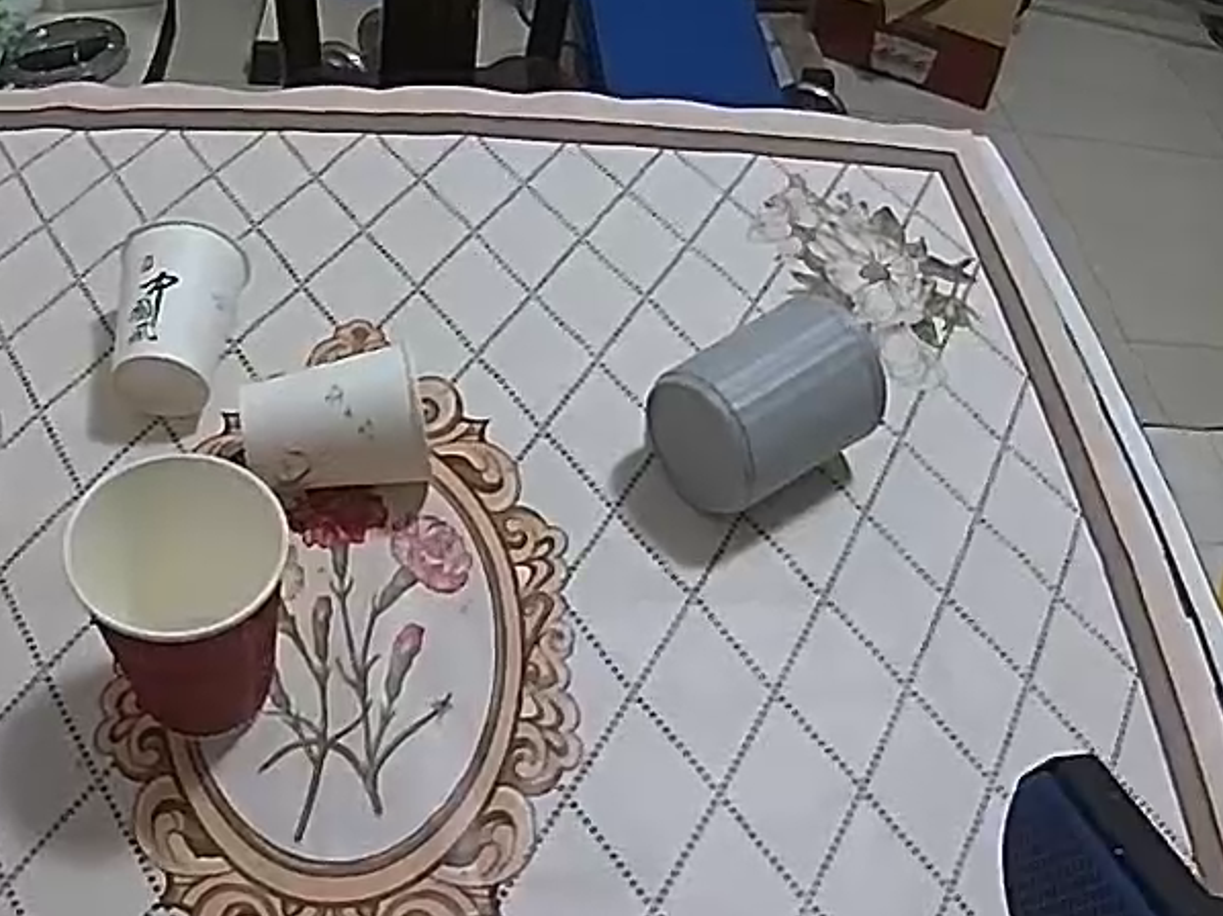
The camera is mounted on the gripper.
Operator: Seen from the camera, does reaching the red cup near x=185, y=600 from its right put the hand between the grey cup near x=767, y=409 and the red cup near x=185, y=600?
Robot: yes
Operator: From which side of the photo should a sideways-moving cover start so that the grey cup near x=767, y=409 stays visible longer than the red cup near x=185, y=600, left or right?
Robot: left
Operator: Counting pixel rows from the top of the image, which of the red cup near x=185, y=600 or the grey cup near x=767, y=409 has the higher row index?
Robot: the red cup
Operator: If y grows downward from the top of the photo, does the grey cup near x=767, y=409 have a smaller y than the red cup near x=185, y=600?
Robot: yes
